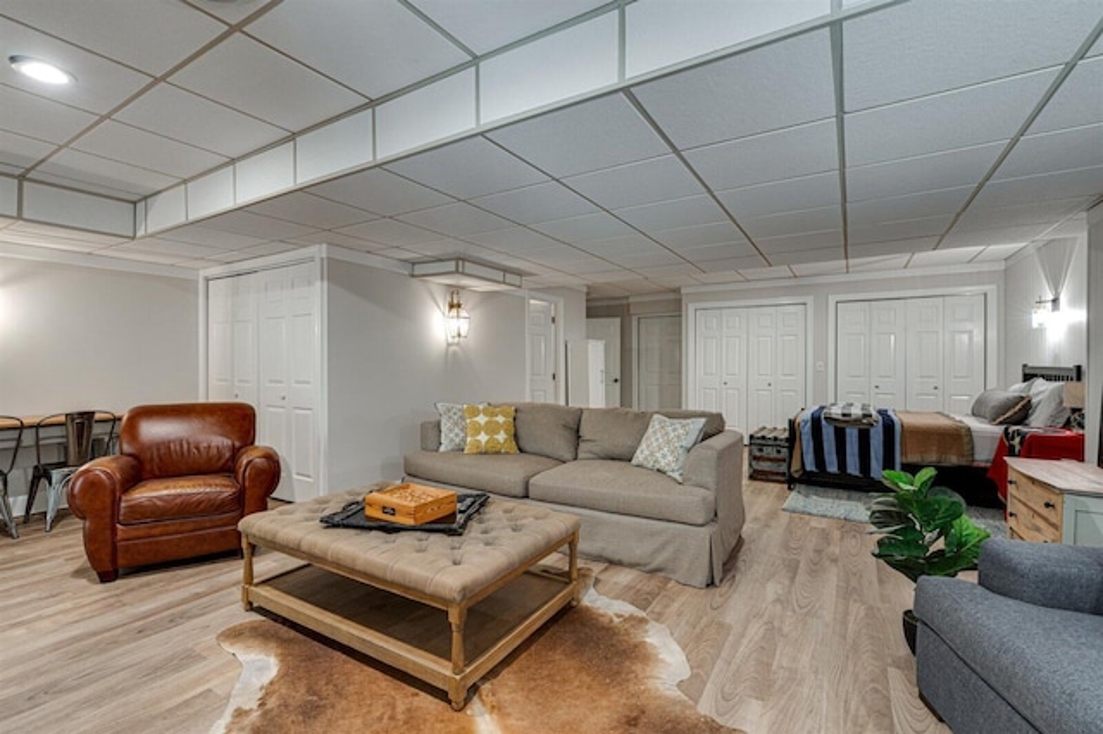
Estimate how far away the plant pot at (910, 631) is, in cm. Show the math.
Endpoints: (911, 609), (911, 653)
Actual size: about 18.5 cm
Size in the image = 653 - 609 = 44 px
Focal length: about 520 px
Depth = focal length * actual size / size in the image = 520 * 18.5 / 44 = 218.6 cm
